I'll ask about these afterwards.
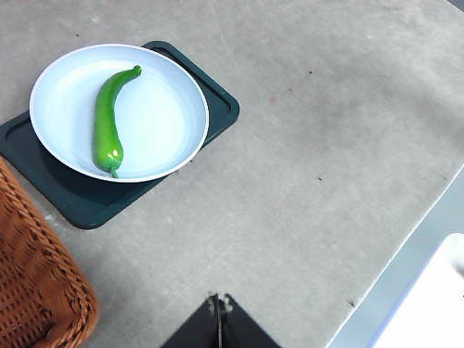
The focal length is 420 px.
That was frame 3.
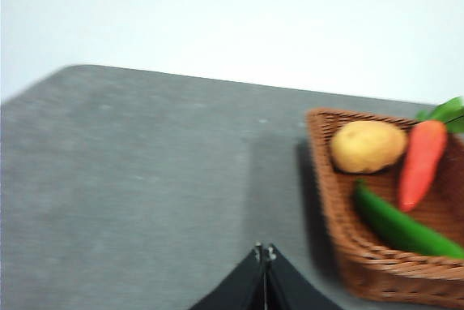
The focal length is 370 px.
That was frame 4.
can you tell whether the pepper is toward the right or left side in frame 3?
Left
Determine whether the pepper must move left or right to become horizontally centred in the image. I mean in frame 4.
Left
